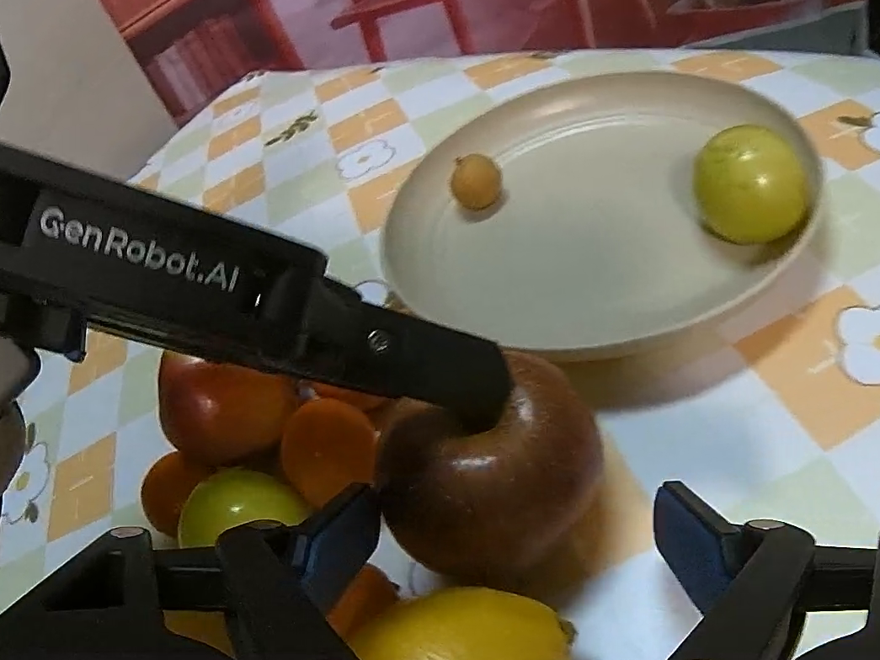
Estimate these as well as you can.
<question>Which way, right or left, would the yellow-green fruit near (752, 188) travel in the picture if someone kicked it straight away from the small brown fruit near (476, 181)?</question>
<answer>Right</answer>
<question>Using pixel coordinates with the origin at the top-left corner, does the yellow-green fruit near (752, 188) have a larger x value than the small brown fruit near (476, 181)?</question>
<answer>Yes</answer>
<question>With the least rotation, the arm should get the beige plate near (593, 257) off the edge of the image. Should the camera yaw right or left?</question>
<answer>Left</answer>
